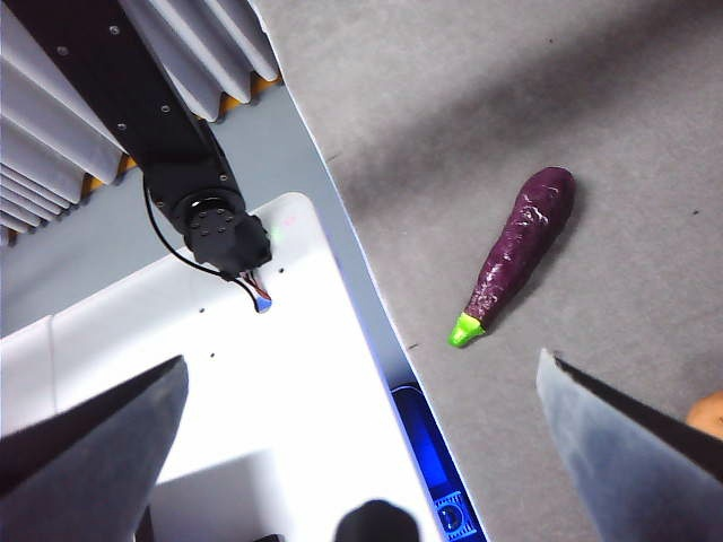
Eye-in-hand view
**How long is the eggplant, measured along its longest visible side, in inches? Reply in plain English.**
Along its longest axis, the eggplant measures 5.9 inches.

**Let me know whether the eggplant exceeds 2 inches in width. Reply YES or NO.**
NO

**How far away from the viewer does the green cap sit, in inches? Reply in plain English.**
Measured from the camera, the green cap is 16.0 inches away.

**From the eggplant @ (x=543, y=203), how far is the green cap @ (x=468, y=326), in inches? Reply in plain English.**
Straight-line distance, the eggplant @ (x=543, y=203) to the green cap @ (x=468, y=326): 4.5 inches.

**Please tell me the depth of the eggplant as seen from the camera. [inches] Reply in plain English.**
The camera sees the eggplant at a depth of 15.9 inches.

